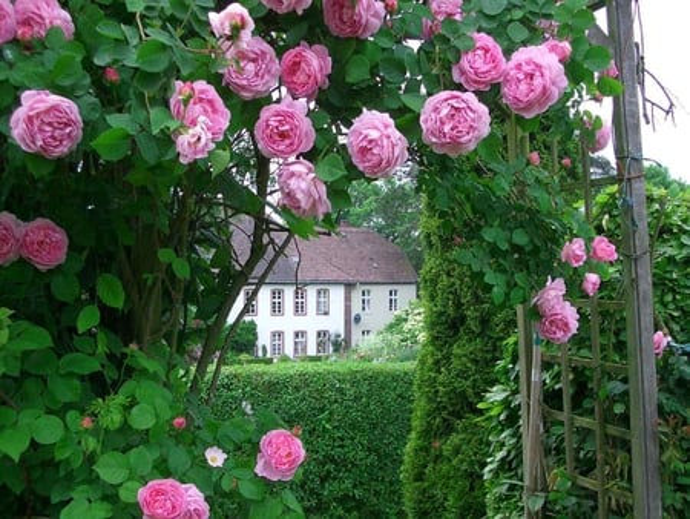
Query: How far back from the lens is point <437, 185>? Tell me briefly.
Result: Point <437, 185> lies at roughly 201 centimeters from the camera.
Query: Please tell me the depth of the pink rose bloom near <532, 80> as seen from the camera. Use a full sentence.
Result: From the viewpoint of this photo, the pink rose bloom near <532, 80> is 166 centimeters away.
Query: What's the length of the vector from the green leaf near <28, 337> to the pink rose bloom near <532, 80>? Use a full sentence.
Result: The estimated distance from the pink rose bloom near <532, 80> to the green leaf near <28, 337> is 79 centimeters.
